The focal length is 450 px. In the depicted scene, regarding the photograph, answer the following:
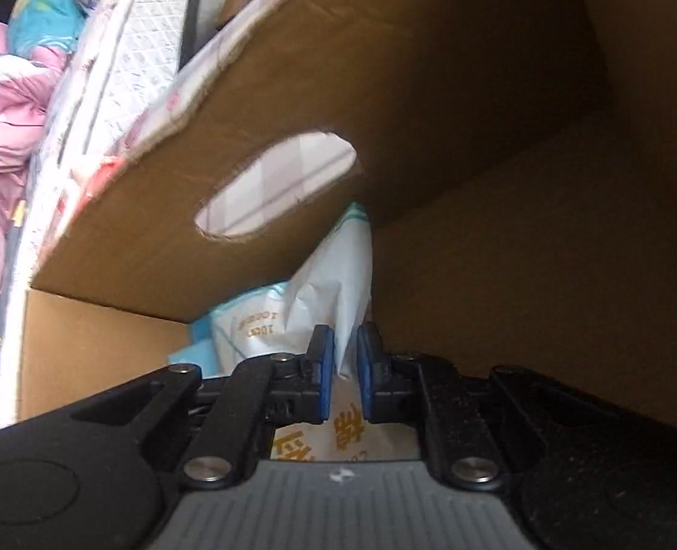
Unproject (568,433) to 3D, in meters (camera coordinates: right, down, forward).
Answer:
(0.038, 0.027, 0.066)

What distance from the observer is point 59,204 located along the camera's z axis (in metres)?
0.413

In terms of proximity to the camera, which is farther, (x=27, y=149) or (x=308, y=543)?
(x=27, y=149)

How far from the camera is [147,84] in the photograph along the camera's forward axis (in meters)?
0.907

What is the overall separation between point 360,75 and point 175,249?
0.365 feet

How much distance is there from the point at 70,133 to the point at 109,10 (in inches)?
15.75

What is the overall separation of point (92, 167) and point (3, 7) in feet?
5.694

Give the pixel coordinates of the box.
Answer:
[548,161]

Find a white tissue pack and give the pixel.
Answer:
(335, 278)

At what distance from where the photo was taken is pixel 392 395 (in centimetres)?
9.0

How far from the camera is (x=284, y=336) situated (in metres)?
0.142

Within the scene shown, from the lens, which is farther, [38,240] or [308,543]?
[38,240]

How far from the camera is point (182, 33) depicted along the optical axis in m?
1.079

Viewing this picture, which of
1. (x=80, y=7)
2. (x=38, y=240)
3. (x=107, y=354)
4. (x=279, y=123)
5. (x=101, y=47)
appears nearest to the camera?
(x=279, y=123)

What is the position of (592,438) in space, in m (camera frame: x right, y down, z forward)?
(0.041, 0.028, 0.063)

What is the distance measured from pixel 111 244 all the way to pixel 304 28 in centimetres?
12.5

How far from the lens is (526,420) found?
0.240 ft

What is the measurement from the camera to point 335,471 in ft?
0.202

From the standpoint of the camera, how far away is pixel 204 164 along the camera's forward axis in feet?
0.458
